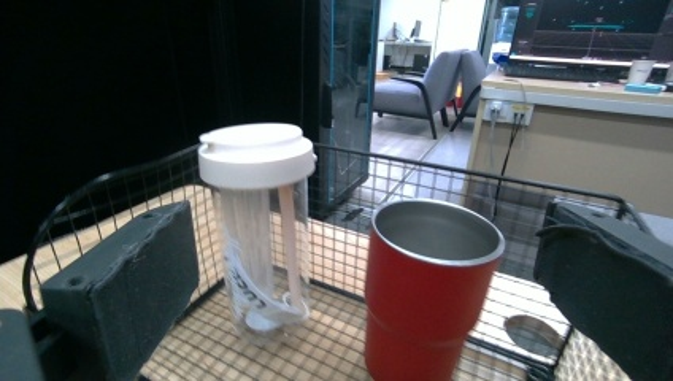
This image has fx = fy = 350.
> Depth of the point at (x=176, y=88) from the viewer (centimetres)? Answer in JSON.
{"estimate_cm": 130.9}
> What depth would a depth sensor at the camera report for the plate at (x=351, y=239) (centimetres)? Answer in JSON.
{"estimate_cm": null}
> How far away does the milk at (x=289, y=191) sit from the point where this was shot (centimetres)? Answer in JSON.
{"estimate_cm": null}
